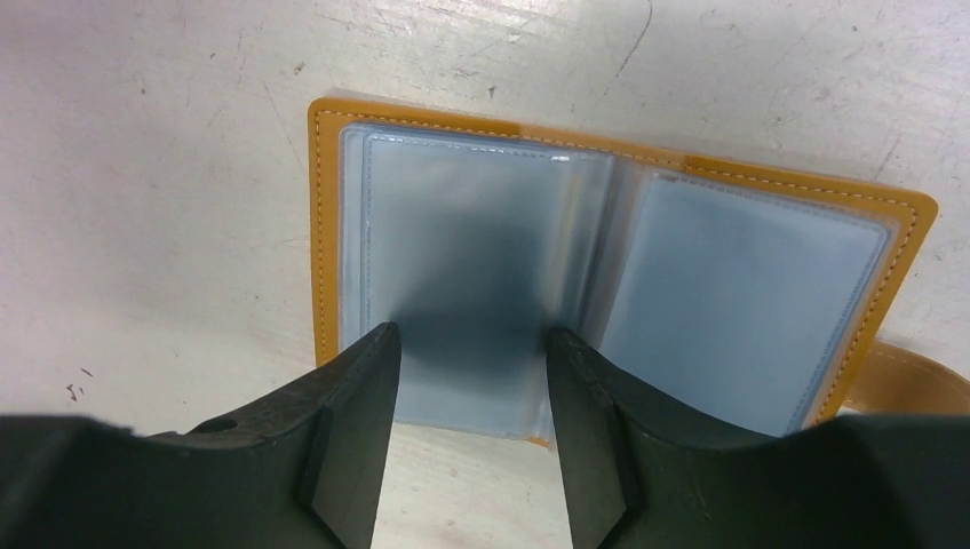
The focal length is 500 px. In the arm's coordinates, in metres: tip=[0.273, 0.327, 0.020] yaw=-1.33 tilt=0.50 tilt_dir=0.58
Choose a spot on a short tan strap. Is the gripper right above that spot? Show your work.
Short tan strap: at (904, 383)
Spot straight below the gripper: (473, 328)
Offset right in the picture ≈ 0.122 m
Offset up in the picture ≈ -0.005 m
Picture right, in the arm's axes = (cos(yaw), sin(yaw)) = (cos(-1.33), sin(-1.33)) = (0.238, -0.971)
Picture up, in the arm's axes = (-sin(yaw), cos(yaw)) = (0.971, 0.238)
Move = offset right * picture right + offset up * picture up = 0.122 * (0.238, -0.971) + (-0.005) * (0.971, 0.238) = (0.024, -0.120) m
New position = tip + move = (0.273, 0.327) + (0.024, -0.120) = (0.297, 0.207) m
Length of the move = sqrt(0.024^2 + (-0.120)^2) = 0.122 m
Lined up (within 0.02 m)? 0.122 >= 0.02, so no
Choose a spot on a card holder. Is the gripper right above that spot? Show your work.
Card holder: at (503, 229)
Spot straight below the gripper: (473, 328)
Offset right in the picture ≈ 0.009 m
Offset up in the picture ≈ 0.033 m
Picture right, in the arm's axes = (cos(yaw), sin(yaw)) = (cos(-1.33), sin(-1.33)) = (0.238, -0.971)
Picture up, in the arm's axes = (-sin(yaw), cos(yaw)) = (0.971, 0.238)
Move = offset right * picture right + offset up * picture up = 0.009 * (0.238, -0.971) + 0.033 * (0.971, 0.238) = (0.034, -0.001) m
New position = tip + move = (0.273, 0.327) + (0.034, -0.001) = (0.307, 0.326) m
Length of the move = sqrt(0.034^2 + (-0.001)^2) = 0.034 m
Lined up (within 0.02 m)? 0.034 >= 0.02, so no
